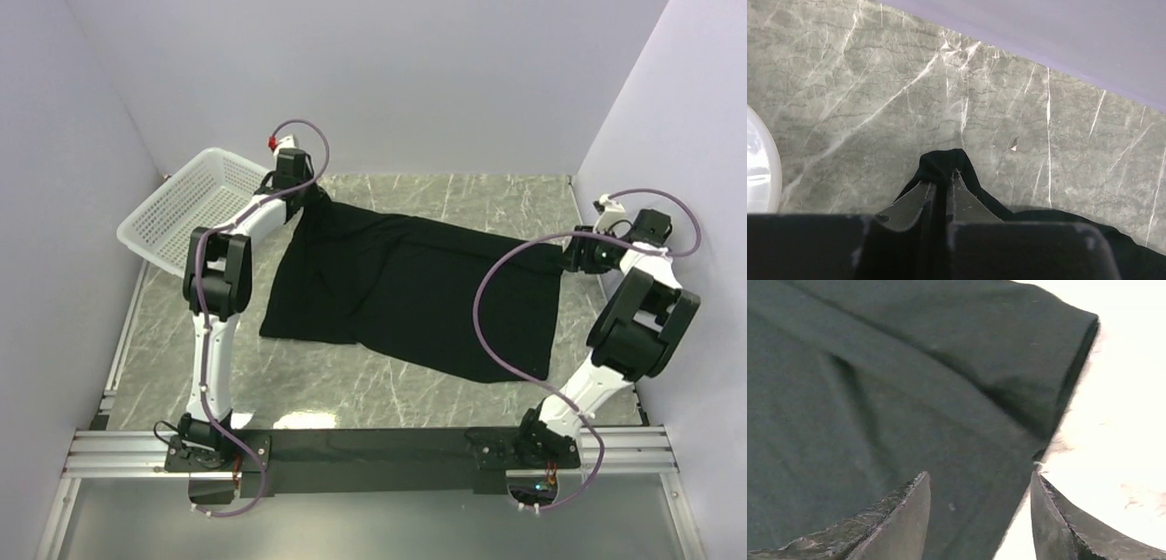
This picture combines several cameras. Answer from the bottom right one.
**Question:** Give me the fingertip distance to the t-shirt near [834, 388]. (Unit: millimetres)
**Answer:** Distance is 156 mm.

